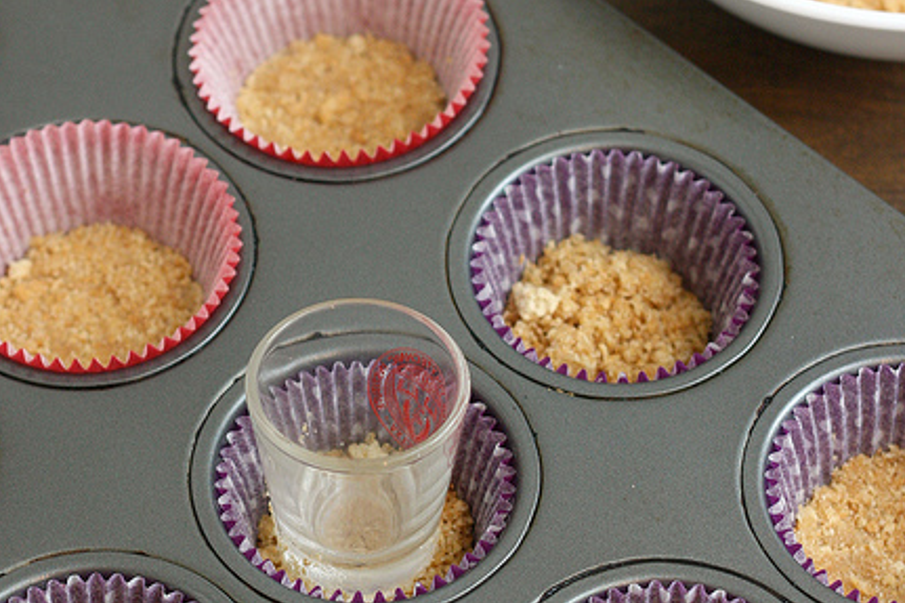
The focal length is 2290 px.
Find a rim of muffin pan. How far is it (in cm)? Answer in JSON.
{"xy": [685, 576], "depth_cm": 50.4}
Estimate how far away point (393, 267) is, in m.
0.55
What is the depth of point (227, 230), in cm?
55.5
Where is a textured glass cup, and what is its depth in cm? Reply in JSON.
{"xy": [358, 438], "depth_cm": 54.7}
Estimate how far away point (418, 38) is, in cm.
61.6
